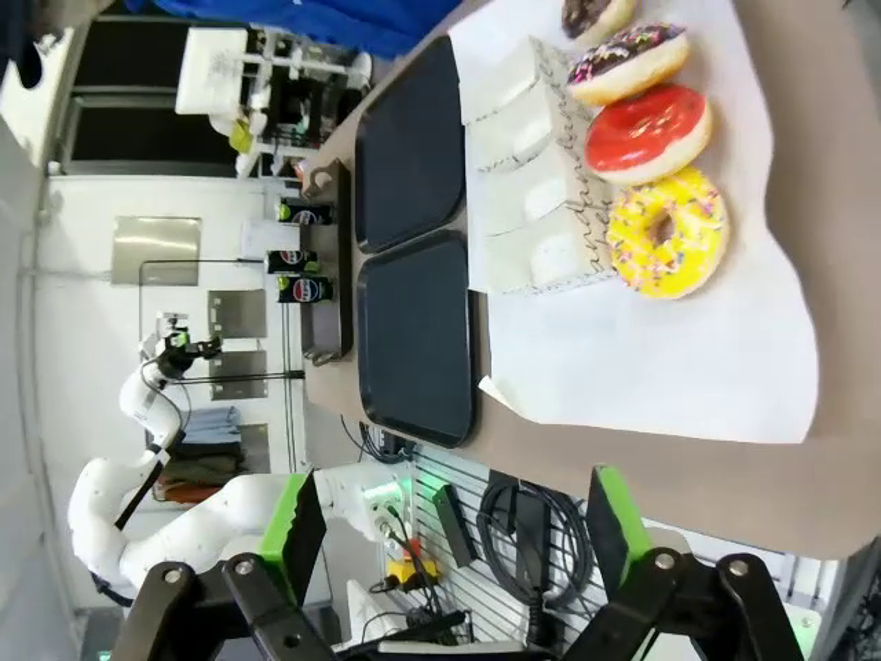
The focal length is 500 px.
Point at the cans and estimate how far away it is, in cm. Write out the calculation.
Position in the image: (300, 258)
Edges: (267, 261), (317, 261)
Apparent span = 317 - 267 = 50 px
Physical span: about 10.8 cm
Distance = focal length * physical span / apparent span = 500 * 10.8 / 50 = 108.0 cm
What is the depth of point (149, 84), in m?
3.232
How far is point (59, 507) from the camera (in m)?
2.961
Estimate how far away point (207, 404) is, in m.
3.671
